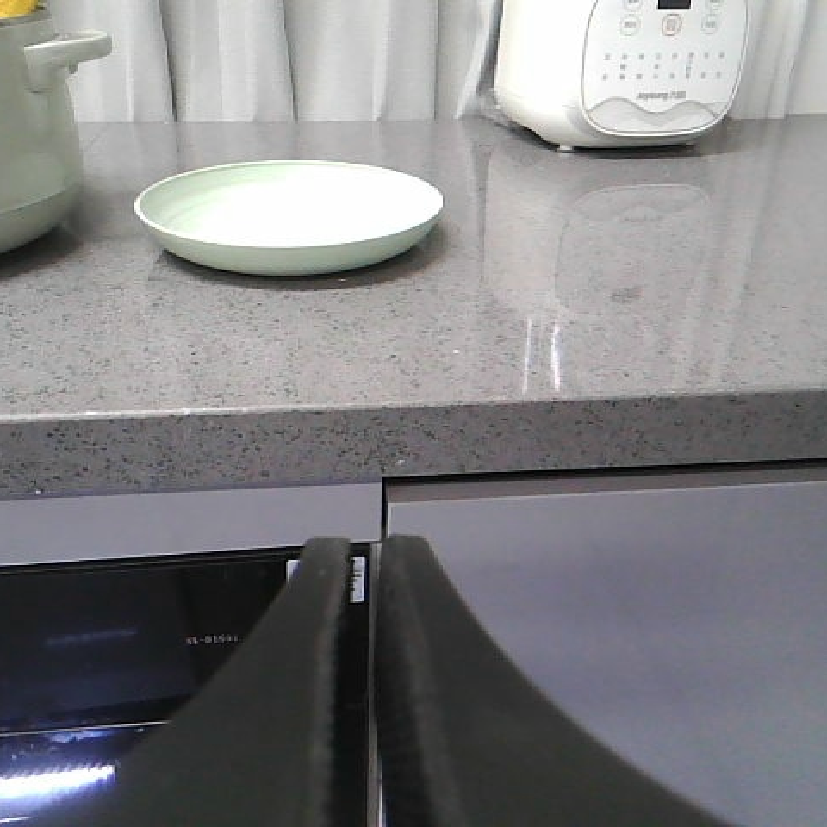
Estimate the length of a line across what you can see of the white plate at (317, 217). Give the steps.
Real size: about 18.5 cm
Edge pixels: (140, 217), (436, 217)
Size in the image = 436 - 140 = 296 px
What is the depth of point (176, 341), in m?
0.430
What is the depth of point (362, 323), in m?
0.454
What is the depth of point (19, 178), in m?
0.491
